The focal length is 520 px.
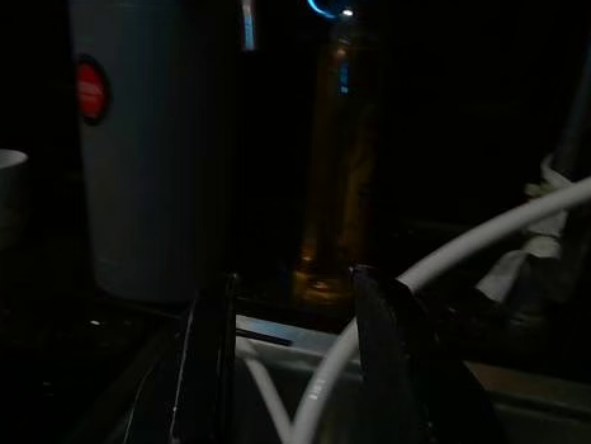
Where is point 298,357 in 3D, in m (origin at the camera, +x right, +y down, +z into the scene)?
(0.002, 0.093, 0.353)

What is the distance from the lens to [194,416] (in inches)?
2.67

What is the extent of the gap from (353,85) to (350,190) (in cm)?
8.1

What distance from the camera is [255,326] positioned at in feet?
1.24

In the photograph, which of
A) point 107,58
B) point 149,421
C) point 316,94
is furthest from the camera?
point 316,94

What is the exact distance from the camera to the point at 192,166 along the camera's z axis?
1.221 feet

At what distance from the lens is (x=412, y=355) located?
0.08m

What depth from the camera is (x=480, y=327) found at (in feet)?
1.30

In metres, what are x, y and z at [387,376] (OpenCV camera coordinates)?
(0.015, 0.025, 0.084)

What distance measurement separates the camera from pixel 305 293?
425 millimetres

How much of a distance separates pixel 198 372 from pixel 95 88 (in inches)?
11.90

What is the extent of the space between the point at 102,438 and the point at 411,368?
10.79 inches

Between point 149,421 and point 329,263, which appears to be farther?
point 329,263

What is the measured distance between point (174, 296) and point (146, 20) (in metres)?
0.21

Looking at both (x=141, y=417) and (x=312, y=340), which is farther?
(x=312, y=340)

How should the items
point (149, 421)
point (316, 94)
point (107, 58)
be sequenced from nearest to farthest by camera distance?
point (149, 421)
point (107, 58)
point (316, 94)

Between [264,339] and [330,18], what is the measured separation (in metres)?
0.25

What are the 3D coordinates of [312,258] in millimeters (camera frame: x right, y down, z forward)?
(13, 29, 421)

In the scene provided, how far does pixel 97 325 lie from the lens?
362 millimetres

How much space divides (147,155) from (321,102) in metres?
0.14

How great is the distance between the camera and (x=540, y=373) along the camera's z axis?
360 mm

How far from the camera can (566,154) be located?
0.37 metres

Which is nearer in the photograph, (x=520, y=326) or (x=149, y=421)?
(x=149, y=421)
